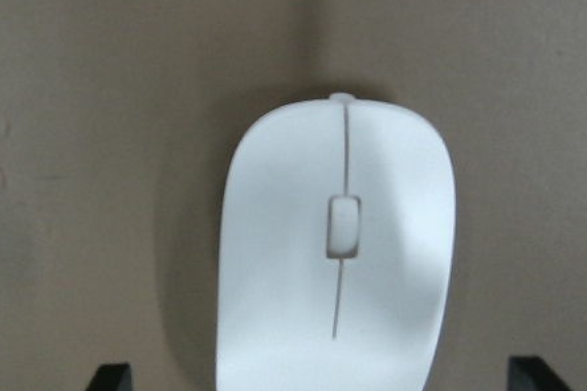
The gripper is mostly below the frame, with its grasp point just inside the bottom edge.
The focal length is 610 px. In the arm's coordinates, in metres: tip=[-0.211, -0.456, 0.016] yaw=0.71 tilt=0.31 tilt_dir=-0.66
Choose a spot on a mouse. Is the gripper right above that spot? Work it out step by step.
Mouse: pixel (339, 207)
Spot straight below the gripper: (315, 370)
Gap right in the picture ≈ 0.005 m
Gap up in the picture ≈ 0.049 m
Picture right, in the arm's axes = (cos(yaw), sin(yaw)) = (cos(0.71), sin(0.71)) = (0.758, 0.652)
Picture up, in the arm's axes = (-sin(yaw), cos(yaw)) = (-0.652, 0.758)
Move = gap right × picture right + gap up × picture up = 0.005 × (0.758, 0.652) + 0.049 × (-0.652, 0.758) = (-0.028, 0.040) m
Target = tip + move = (-0.211, -0.456) + (-0.028, 0.040) = (-0.239, -0.416) m
Length of the move = √((-0.028)² + 0.040²) = 0.049 m
Lined up (within 0.02 m)? 0.049 ≥ 0.02, so no
